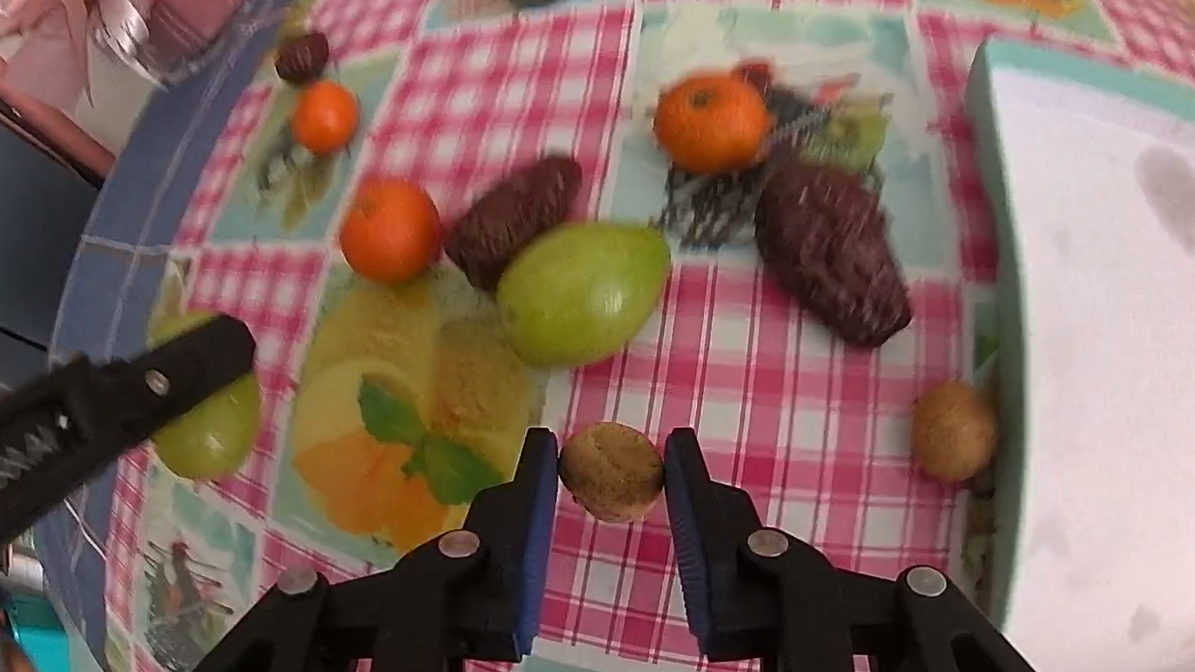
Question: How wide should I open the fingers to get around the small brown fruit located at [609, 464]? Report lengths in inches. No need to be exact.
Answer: 1 in

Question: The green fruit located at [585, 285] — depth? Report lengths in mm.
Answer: 137 mm

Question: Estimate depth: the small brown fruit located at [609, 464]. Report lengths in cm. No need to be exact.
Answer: 11 cm

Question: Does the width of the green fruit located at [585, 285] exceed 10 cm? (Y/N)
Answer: N

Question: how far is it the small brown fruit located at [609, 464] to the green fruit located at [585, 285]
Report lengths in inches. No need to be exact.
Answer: 2 in

